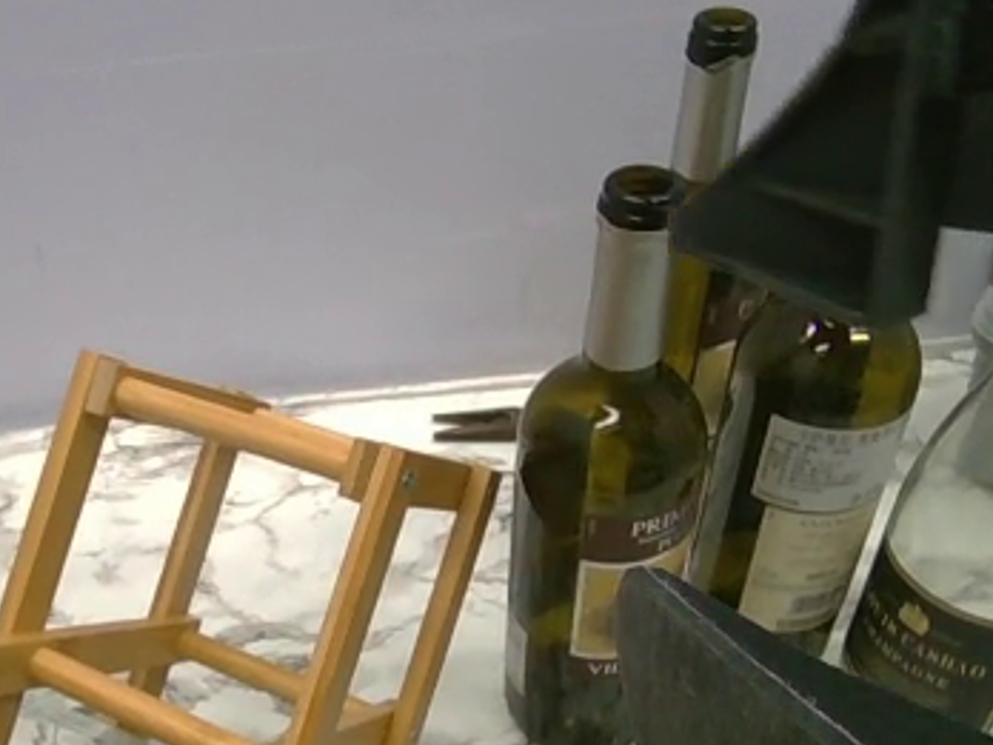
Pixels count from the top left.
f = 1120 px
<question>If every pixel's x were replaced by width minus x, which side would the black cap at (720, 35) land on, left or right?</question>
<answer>Left.</answer>
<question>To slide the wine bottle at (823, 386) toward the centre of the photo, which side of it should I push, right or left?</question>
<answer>Right.</answer>
